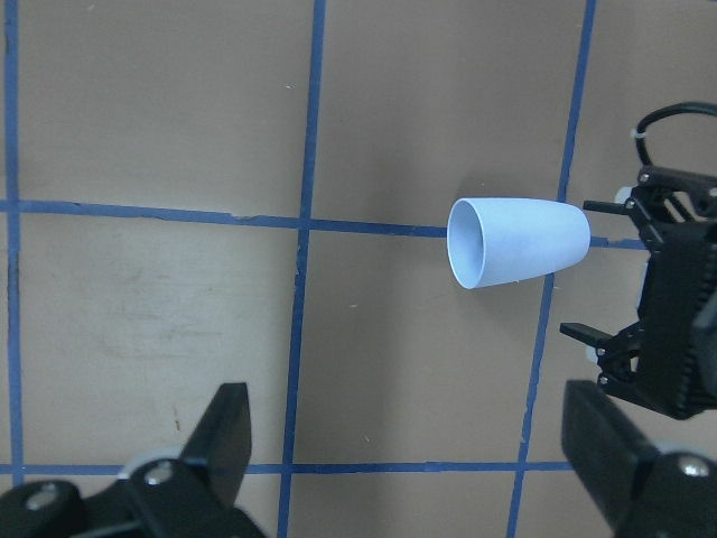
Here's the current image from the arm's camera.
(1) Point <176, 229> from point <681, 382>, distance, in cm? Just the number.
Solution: 38.7
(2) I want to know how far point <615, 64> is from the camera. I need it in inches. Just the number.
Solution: 18.8
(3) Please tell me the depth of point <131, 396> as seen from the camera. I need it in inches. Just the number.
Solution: 18.4
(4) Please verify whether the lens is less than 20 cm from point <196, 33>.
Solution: no
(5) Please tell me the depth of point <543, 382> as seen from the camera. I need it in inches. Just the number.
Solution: 20.7
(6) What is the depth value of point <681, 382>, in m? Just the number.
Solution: 0.298
